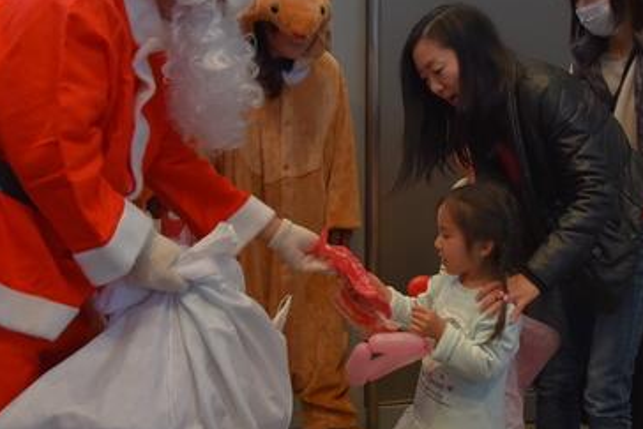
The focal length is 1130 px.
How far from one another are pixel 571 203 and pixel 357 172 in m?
1.14

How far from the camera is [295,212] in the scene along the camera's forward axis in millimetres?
3199

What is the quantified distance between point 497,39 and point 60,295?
1043mm

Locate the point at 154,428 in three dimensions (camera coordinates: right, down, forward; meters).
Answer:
(-0.26, 0.33, 1.80)

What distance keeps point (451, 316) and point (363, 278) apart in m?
0.20

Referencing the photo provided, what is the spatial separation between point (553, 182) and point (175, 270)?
34.6 inches

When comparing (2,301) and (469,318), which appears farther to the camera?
(469,318)

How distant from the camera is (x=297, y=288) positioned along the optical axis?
3270 millimetres

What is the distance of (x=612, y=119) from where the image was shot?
2415 millimetres

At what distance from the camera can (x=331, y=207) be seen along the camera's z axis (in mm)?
3235

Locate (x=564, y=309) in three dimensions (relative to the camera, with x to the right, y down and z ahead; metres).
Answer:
(0.57, 0.22, 2.63)

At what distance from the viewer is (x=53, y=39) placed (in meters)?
1.73

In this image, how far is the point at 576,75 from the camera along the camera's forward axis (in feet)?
9.94

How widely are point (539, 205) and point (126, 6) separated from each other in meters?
0.97

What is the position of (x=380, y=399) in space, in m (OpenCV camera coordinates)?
(0.19, 0.59, 3.59)

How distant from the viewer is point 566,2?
3579 mm

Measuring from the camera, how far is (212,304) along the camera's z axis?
1942 millimetres

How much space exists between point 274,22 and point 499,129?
866 millimetres

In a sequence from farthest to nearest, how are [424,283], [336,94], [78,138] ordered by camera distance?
[336,94] → [424,283] → [78,138]

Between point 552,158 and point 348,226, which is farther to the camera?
point 348,226

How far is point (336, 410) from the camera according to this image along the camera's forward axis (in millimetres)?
3382

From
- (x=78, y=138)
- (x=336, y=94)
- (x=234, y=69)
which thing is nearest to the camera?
(x=78, y=138)

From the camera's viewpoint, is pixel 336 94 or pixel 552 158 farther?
pixel 336 94
